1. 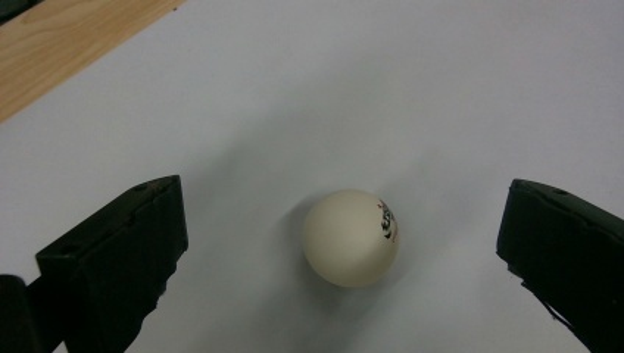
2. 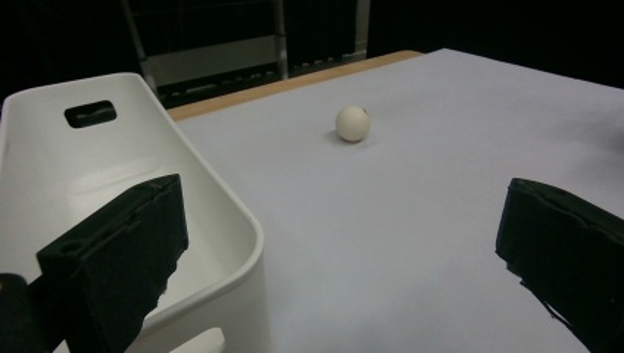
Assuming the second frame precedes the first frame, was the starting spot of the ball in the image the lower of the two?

no

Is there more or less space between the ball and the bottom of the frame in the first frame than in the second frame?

less

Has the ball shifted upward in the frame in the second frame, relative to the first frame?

yes

